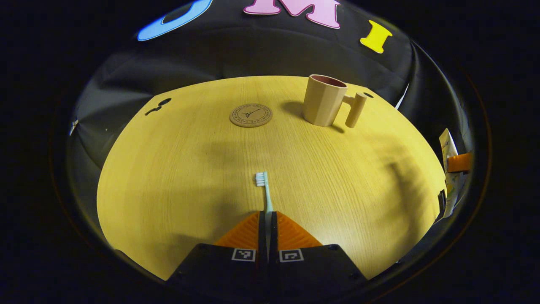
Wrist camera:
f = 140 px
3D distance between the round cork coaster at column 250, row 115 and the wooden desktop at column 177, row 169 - 183 mm
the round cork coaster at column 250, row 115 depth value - 266 mm
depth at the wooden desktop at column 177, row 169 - 181 mm
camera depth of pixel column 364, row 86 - 513 mm
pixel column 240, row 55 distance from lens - 330 mm
